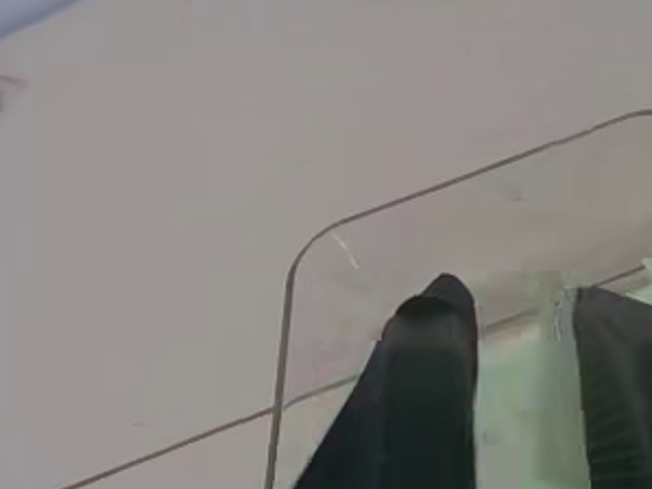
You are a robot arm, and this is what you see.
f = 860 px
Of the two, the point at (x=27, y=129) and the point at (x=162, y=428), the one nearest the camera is the point at (x=162, y=428).
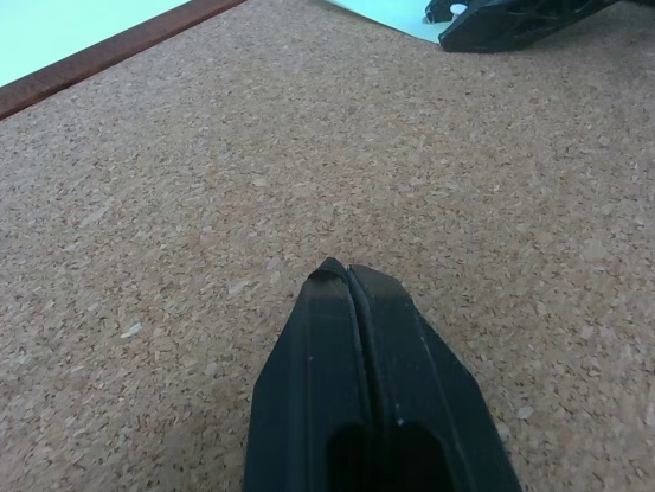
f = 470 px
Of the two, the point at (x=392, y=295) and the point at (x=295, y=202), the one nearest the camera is the point at (x=392, y=295).
